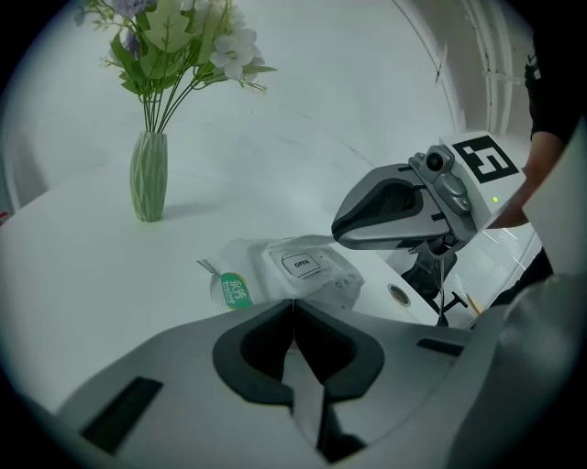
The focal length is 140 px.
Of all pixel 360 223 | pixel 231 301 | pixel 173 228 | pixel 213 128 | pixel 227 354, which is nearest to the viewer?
pixel 227 354

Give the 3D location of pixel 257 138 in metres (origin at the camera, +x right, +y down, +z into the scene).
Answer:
(-0.126, -0.333, 0.420)

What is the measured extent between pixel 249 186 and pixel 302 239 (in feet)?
1.345

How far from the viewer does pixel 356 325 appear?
0.197ft

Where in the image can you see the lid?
[303,265]

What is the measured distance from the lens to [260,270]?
12.4 cm

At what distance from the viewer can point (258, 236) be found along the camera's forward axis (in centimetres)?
25.9

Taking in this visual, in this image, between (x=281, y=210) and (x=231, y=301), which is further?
(x=281, y=210)

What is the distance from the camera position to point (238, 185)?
0.482 meters

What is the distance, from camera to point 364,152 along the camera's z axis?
59.1 centimetres

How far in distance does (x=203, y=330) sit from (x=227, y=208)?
29.8 centimetres

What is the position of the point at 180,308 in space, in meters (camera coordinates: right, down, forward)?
(-0.109, 0.071, 0.102)

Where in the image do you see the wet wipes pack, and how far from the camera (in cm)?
(275, 279), 12.1 cm

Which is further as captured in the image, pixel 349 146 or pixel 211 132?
pixel 349 146

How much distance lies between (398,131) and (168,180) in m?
1.086

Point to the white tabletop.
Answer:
(93, 265)

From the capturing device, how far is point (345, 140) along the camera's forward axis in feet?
1.725

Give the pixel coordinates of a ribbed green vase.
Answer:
(149, 179)

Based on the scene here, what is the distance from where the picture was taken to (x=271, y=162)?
0.484 m

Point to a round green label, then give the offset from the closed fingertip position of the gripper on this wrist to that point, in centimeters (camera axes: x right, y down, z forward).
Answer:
[233, 291], offset (-5.5, -0.8, -1.1)

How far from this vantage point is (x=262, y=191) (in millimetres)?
521

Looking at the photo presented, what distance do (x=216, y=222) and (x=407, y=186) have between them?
297 mm
